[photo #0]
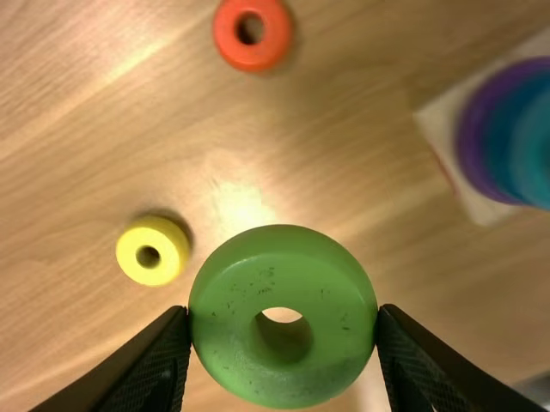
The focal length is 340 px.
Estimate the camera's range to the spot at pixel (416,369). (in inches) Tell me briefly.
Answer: It's about 2.7 in away.
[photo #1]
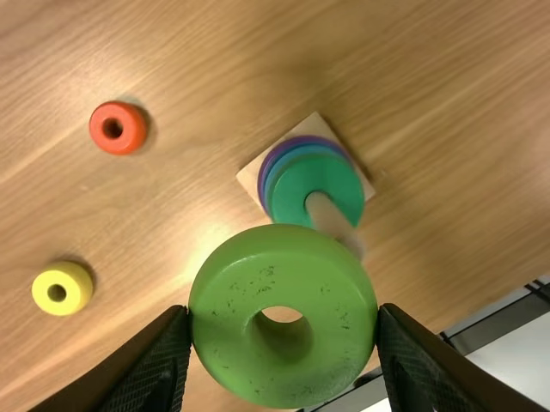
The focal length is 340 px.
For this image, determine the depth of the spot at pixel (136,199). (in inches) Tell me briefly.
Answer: Looks like 11.7 in.
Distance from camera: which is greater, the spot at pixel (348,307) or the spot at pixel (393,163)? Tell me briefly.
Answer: It would be the spot at pixel (393,163).
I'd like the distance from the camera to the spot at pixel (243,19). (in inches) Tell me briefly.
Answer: Around 10.6 in.
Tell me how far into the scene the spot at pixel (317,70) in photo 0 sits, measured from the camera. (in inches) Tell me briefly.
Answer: Somewhere near 8.0 in.
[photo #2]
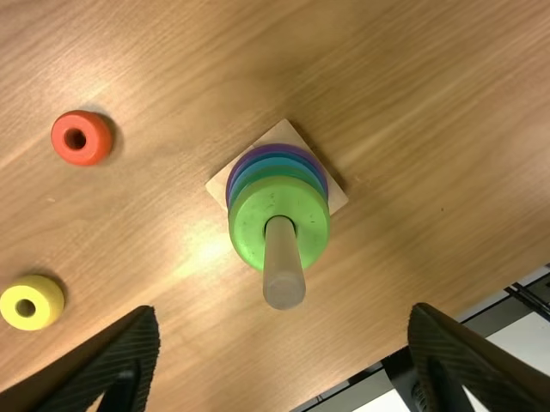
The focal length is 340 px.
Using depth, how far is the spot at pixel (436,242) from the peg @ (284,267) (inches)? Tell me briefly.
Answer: I get 9.1 in.
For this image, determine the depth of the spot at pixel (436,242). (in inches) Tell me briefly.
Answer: Looks like 11.8 in.
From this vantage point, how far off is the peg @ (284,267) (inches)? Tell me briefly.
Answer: 4.5 in from the camera.
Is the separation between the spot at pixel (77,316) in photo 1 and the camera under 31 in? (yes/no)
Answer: yes
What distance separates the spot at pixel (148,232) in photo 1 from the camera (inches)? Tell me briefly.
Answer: Its depth is about 12.0 in.
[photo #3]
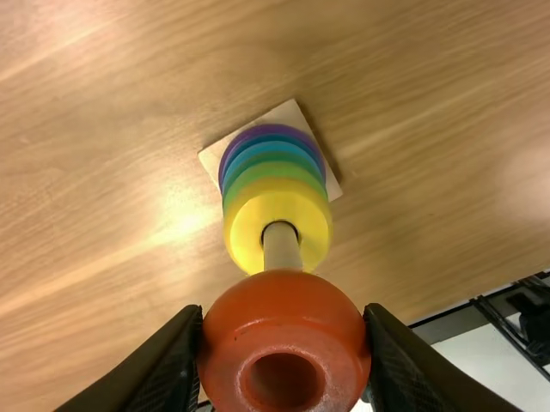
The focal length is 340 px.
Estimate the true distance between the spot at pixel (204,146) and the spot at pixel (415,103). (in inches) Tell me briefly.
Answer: I get 6.7 in.
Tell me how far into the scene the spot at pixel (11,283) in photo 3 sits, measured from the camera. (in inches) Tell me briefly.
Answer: Close to 11.7 in.
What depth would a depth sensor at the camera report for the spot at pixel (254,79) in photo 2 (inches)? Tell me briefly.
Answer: Depth: 10.6 in.
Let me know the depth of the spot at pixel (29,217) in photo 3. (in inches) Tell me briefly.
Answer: Roughly 11.1 in.
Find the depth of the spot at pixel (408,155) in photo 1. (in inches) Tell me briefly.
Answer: It's about 11.5 in away.
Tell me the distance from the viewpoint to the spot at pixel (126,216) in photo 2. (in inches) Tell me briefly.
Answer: It's 11.5 in away.
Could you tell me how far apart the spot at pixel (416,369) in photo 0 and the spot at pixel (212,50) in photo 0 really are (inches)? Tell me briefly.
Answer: It comes to 7.8 in.
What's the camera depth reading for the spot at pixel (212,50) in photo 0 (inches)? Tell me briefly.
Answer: 8.0 in or so.
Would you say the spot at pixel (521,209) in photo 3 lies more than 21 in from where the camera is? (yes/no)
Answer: no
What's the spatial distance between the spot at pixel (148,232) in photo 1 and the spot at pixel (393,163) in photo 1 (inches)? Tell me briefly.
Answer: My estimate is 8.9 in.
